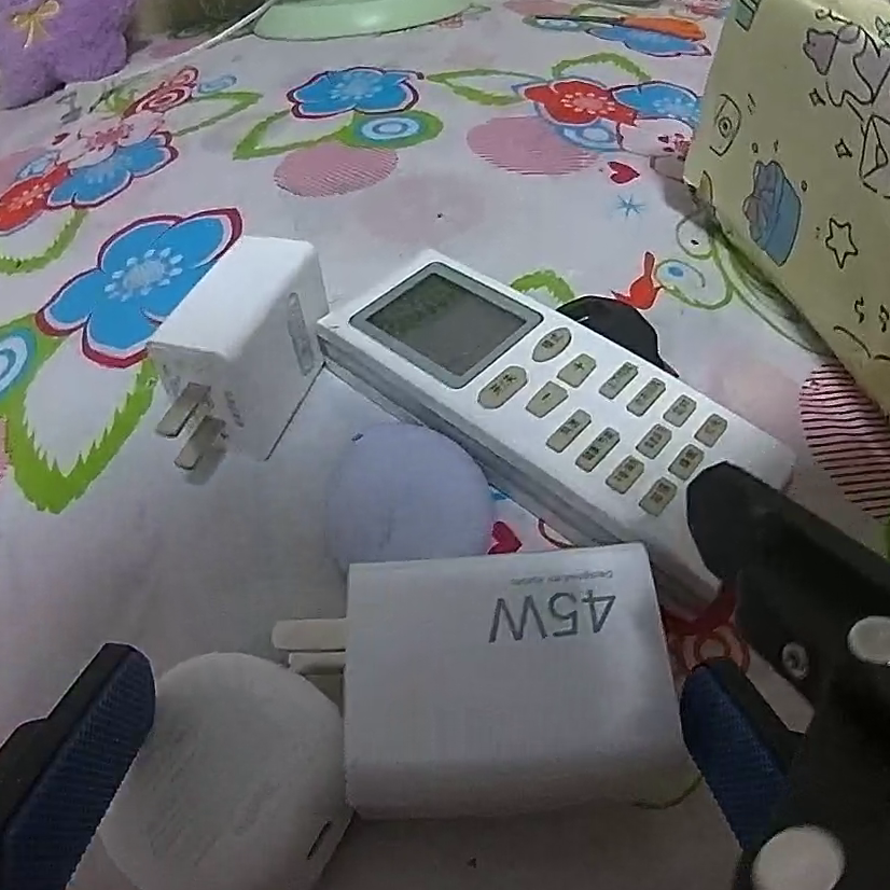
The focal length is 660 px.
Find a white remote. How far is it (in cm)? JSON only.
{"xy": [554, 409], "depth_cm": 14.7}
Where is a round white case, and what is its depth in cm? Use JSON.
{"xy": [231, 787], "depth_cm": 10.2}
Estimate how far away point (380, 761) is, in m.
0.10
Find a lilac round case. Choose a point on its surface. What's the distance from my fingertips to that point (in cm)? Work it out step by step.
Where the fingertips would meet: at (413, 639), depth ~ 13.1 cm
Lilac round case: at (403, 496), depth ~ 14.8 cm
Ahead = object depth - fingertip depth = 14.8 - 13.1 = 1.7 cm
Right of the fingertips ~ -0.2 cm
Down from the fingertips ~ -2.8 cm
Straight-line distance = sqrt(ahead**2 + right**2 + down**2) = sqrt(1.7**2 + (-0.2)**2 + (-2.8)**2) = 3.3 cm
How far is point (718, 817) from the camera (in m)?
0.11
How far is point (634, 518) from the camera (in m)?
0.13
